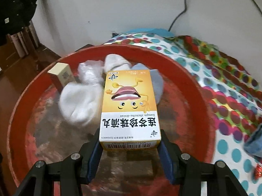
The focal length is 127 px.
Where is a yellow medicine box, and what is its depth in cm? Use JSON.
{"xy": [129, 108], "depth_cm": 11.3}
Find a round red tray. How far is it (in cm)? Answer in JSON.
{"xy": [195, 91], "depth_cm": 17.6}
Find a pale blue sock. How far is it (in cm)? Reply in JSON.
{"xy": [155, 82], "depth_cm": 17.6}
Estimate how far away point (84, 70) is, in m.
0.201
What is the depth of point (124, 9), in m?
0.369
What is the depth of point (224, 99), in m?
0.202
